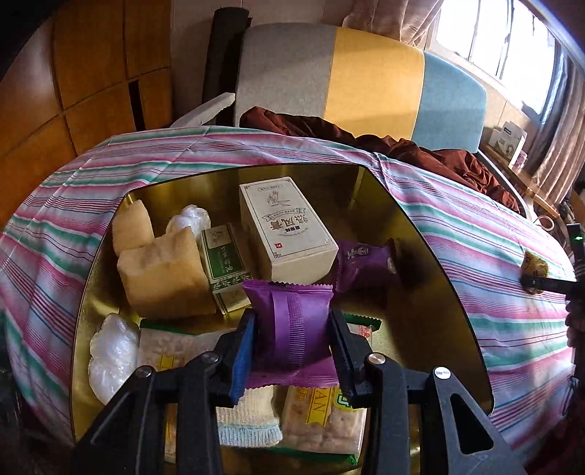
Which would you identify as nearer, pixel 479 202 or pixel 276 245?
pixel 276 245

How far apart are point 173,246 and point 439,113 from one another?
105.3 cm

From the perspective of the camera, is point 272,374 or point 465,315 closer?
point 272,374

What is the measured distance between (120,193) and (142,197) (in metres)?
0.124

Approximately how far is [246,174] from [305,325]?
0.180 m

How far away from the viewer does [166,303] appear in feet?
0.458

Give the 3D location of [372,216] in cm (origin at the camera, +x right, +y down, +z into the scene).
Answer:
(8.9, -2.4, 24.1)

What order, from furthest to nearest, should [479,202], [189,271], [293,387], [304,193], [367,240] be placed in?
[479,202]
[304,193]
[367,240]
[189,271]
[293,387]

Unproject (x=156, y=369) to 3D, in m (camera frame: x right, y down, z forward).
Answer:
(-0.089, 0.084, 0.109)

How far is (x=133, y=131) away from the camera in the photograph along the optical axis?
0.802 meters

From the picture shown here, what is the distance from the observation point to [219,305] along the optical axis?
15.5 cm

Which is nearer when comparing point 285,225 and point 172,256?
point 172,256

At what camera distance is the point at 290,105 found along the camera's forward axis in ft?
2.642

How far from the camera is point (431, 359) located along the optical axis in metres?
0.147

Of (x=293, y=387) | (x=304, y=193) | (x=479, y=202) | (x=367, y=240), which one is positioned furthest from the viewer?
(x=479, y=202)

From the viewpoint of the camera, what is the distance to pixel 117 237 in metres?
0.147

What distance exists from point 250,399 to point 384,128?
3.190 feet

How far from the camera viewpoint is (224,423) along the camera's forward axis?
0.079m

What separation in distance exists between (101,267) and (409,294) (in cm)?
28.1

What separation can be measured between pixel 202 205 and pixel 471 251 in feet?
1.181

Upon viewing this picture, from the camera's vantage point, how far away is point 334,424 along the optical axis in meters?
0.094

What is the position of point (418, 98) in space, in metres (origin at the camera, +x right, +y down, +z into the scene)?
(0.513, -0.582, 0.691)

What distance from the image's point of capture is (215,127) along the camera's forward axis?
41.8cm
